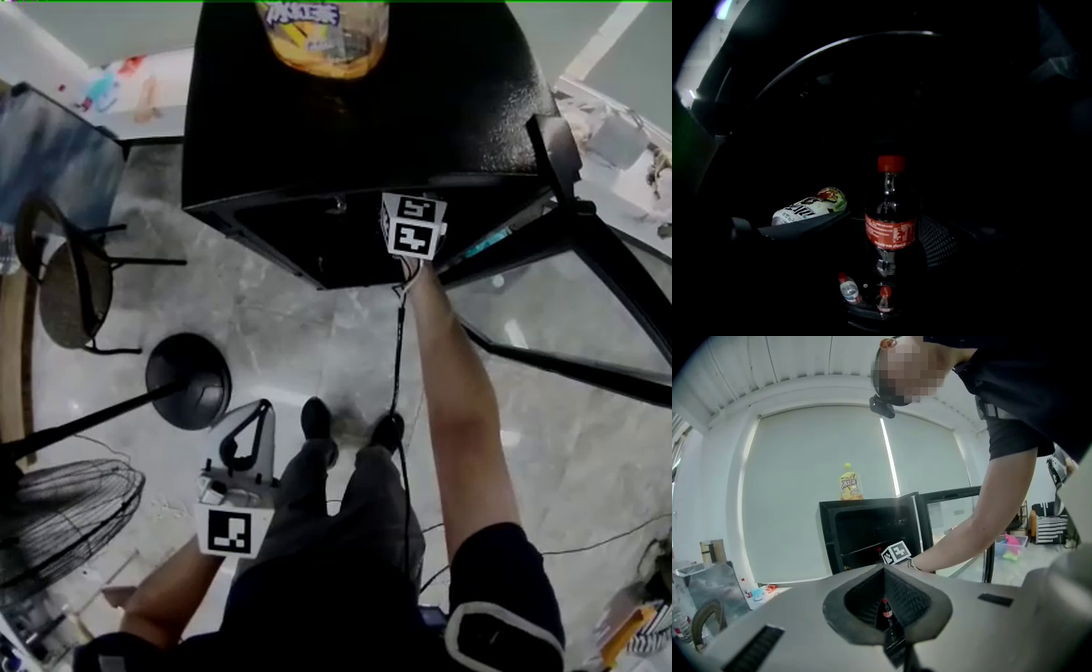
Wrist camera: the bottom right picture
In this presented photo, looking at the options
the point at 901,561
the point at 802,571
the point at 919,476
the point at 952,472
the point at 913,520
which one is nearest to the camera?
the point at 901,561

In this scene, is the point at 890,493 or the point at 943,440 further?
the point at 943,440

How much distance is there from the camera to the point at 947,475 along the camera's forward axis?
1.648 m

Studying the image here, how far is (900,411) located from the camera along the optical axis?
1.519 m

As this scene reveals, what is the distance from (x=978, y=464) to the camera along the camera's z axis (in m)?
1.772

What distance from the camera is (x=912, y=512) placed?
1.531ft

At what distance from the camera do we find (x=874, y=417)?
4.482 feet

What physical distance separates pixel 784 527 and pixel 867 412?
1840 millimetres

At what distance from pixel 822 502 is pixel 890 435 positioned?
151.8 cm

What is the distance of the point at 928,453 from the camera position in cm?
157.4

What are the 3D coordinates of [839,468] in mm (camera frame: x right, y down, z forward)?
(-460, -392, 1103)

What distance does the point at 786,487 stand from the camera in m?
0.891

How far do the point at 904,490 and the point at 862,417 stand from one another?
120.4cm

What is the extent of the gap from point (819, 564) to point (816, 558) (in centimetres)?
6.9

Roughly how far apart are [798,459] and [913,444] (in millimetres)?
1559

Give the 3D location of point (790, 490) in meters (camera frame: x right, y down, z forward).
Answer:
(-0.941, -0.157, 0.901)

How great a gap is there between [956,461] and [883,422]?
5.137ft

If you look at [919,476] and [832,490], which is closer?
[832,490]

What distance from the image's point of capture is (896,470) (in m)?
1.326

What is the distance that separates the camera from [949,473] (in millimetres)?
1689

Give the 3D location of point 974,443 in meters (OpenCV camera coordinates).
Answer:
(2.167, -1.466, 1.898)

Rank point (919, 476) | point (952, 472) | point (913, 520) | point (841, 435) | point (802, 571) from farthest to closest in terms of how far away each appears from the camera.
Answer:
point (952, 472), point (919, 476), point (841, 435), point (802, 571), point (913, 520)

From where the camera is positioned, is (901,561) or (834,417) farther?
(834,417)
